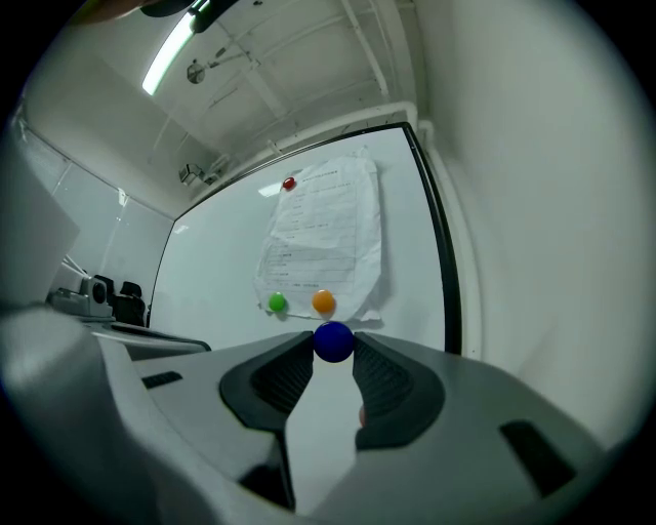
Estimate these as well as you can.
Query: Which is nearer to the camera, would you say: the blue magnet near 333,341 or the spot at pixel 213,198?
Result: The blue magnet near 333,341.
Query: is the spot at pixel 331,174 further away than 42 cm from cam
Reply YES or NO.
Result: NO.
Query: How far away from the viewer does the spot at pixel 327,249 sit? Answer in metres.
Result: Around 0.23 m.
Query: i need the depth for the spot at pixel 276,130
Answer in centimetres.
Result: Around 180 cm.
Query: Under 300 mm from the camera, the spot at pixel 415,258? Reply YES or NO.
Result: YES.
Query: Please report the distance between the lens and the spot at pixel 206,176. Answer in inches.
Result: Around 77 in.
